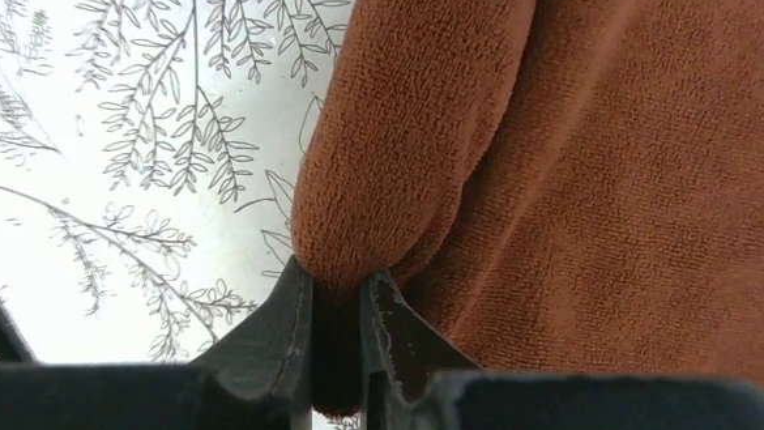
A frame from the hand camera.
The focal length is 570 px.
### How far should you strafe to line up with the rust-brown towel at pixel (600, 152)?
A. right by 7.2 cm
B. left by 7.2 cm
A.

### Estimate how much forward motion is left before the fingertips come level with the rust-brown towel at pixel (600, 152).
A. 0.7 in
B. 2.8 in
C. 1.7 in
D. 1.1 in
D.

